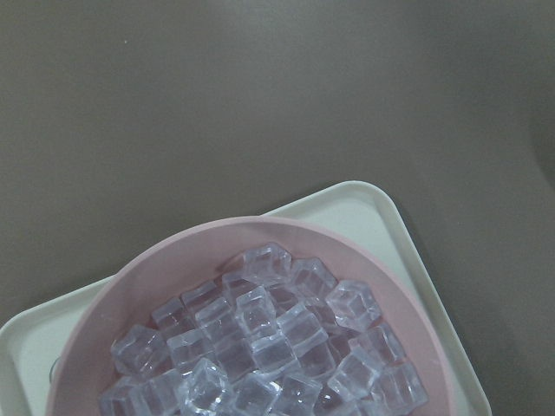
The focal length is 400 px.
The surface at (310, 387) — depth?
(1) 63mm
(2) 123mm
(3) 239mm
3

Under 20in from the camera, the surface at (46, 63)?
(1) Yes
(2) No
1

